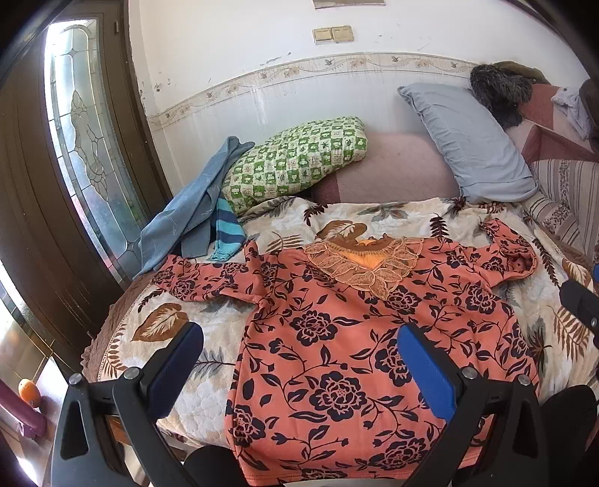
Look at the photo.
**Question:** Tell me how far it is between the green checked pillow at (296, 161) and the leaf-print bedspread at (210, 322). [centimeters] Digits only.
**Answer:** 53.9

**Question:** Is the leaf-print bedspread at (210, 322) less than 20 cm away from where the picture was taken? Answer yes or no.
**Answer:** no

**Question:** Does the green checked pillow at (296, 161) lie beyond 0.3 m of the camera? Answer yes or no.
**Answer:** yes

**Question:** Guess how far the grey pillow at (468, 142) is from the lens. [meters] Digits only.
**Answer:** 0.536

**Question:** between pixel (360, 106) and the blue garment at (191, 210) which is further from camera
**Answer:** pixel (360, 106)

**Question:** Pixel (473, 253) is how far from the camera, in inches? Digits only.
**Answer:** 17.3

